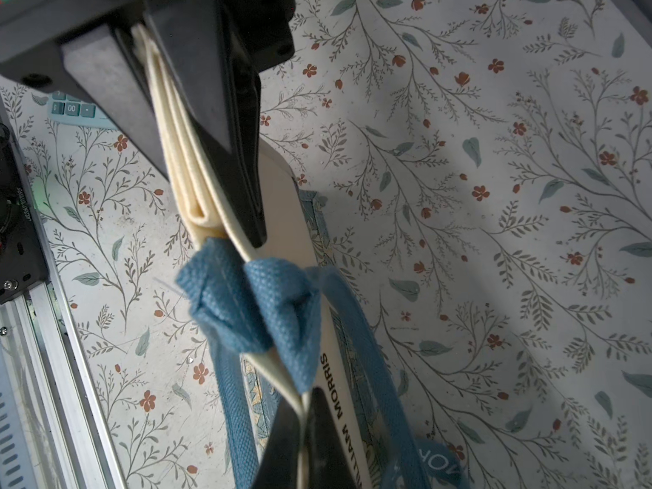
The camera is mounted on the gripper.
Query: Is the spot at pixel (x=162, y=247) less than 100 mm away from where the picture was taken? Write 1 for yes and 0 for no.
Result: 0
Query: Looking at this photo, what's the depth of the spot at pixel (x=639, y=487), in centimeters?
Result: Depth: 27.9 cm.
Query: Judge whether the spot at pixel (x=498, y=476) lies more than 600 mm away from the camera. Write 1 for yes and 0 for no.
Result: 0
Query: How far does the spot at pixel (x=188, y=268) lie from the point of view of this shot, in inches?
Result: Close to 3.1 in.
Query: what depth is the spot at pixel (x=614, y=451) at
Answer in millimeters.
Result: Maybe 283 mm.
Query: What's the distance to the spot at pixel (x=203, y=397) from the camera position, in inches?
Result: It's about 11.7 in away.
